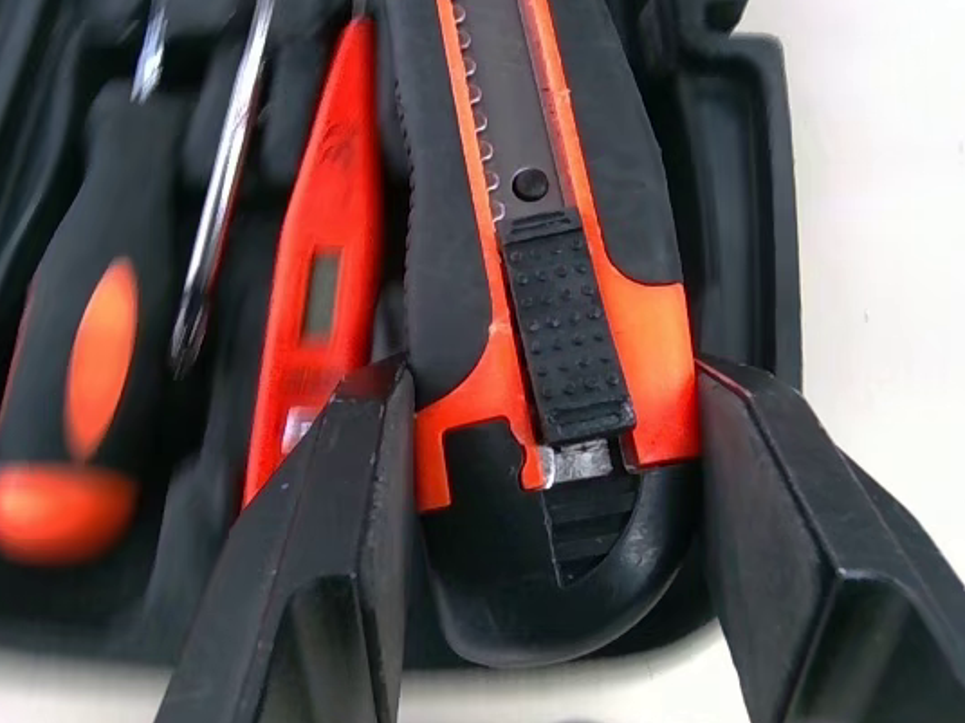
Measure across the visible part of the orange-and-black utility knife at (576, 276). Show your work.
Real span ≈ 3.4 cm
Opposite edges: (406, 288), (678, 270)
Span in the image = √((678 - 406)² + (288 - 270)²) = 273 px
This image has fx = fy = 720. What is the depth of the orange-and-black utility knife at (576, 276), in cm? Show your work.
Depth = focal length · real span / span in the image = 720 · 3.4 / 273 = 9.0 cm
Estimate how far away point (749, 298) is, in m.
0.114
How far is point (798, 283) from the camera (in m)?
0.111
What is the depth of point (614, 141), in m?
0.093
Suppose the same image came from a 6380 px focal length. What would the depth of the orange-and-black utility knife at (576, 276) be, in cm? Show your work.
Depth = focal length · real span / span in the image = 6380 · 3.4 / 273 = 79.5 cm
